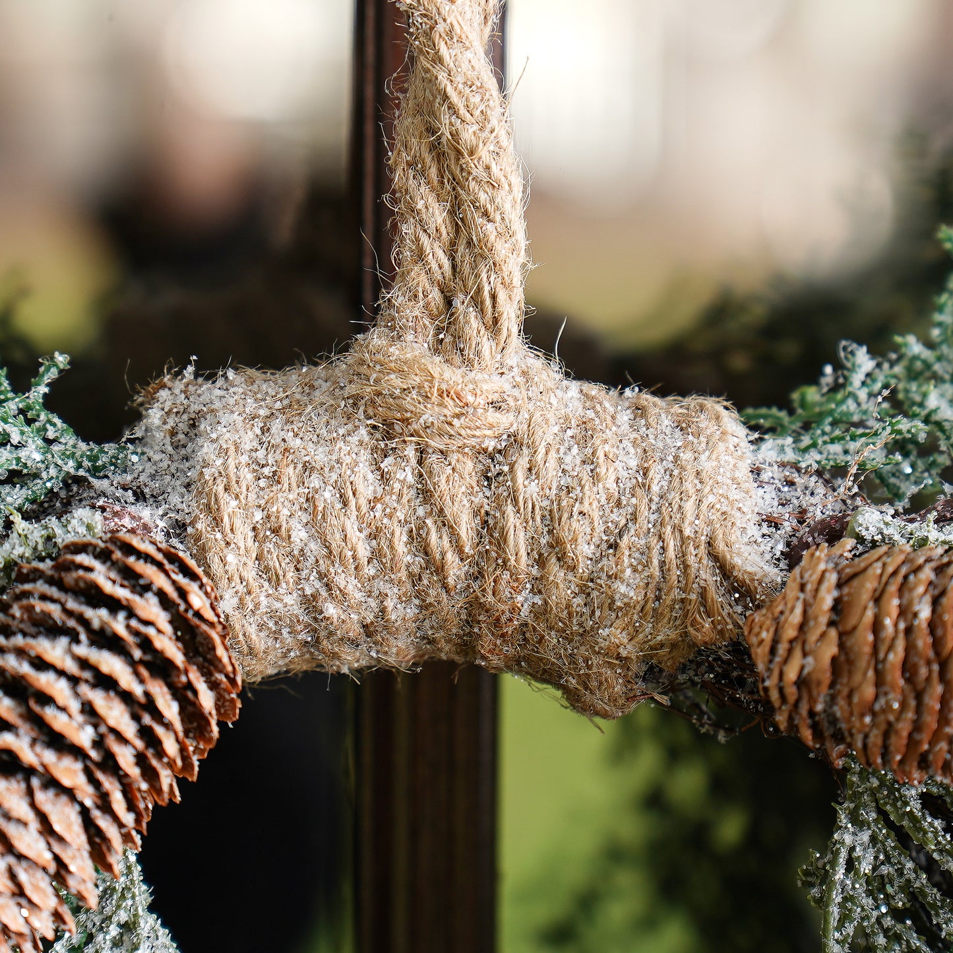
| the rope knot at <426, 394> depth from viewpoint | 117 mm |
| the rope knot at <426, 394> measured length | 22 mm |
